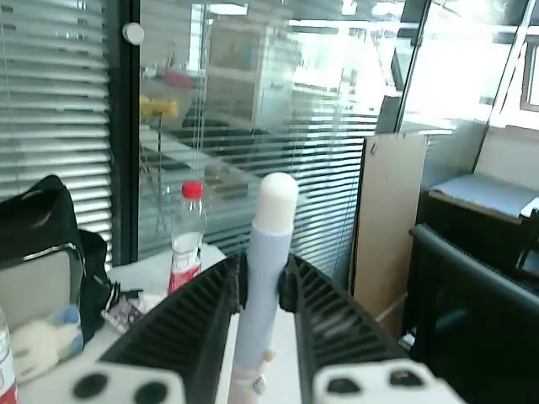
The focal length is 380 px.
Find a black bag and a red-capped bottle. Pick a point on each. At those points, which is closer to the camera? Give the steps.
Black bag: pixel (51, 228), depth ≈ 45.4 cm
Red-capped bottle: pixel (186, 235), depth ≈ 59.1 cm
Compare the depths: 45.4 < 59.1
Closer: black bag
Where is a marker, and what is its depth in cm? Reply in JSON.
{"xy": [274, 203], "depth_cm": 12.6}
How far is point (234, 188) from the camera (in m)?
0.95
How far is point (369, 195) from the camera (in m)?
1.16
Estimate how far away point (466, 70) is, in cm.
145.9
